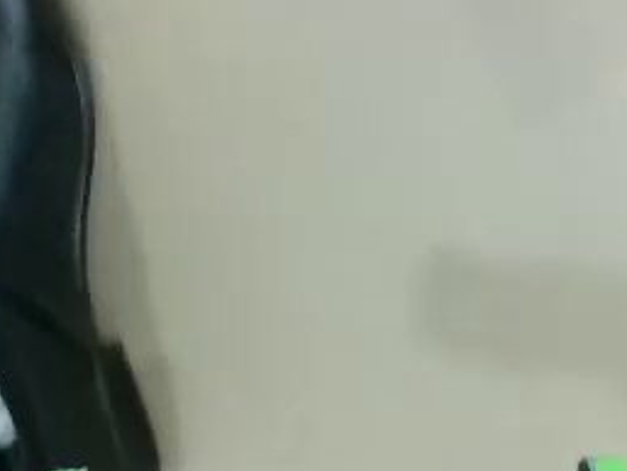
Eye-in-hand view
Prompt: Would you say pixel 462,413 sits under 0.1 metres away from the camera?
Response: No.

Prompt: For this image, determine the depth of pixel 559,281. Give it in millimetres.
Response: 298

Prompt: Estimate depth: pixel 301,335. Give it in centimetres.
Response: 33.3

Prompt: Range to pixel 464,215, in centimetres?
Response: 30.6

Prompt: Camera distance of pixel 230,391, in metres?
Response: 0.347

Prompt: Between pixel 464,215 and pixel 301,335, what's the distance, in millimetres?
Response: 77

